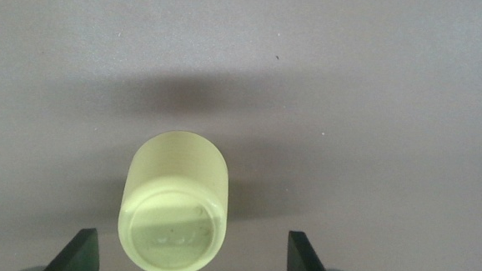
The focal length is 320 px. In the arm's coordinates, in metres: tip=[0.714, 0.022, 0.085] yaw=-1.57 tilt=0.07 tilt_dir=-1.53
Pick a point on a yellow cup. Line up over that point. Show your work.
Yellow cup: pixel (176, 203)
Where the gripper would land: (195, 234)
Gap right in the picture: about -0.010 m
Gap up in the picture: about 0.018 m
Picture right, in the arm's axes = (cos(yaw), sin(yaw)) = (cos(-1.57), sin(-1.57)) = (0.001, -1.000)
Picture up, in the arm's axes = (-sin(yaw), cos(yaw)) = (1.000, 0.001)
Move = gap right * picture right + gap up * picture up = -0.010 * (0.001, -1.000) + 0.018 * (1.000, 0.001) = (0.018, 0.010) m
Goal = tip + move = (0.714, 0.022) + (0.018, 0.010) = (0.732, 0.032) m
Length of the move = sqrt(0.018^2 + 0.010^2) = 0.021 m
Lined up before the move (within 0.02 m)? 0.021 >= 0.02, so no
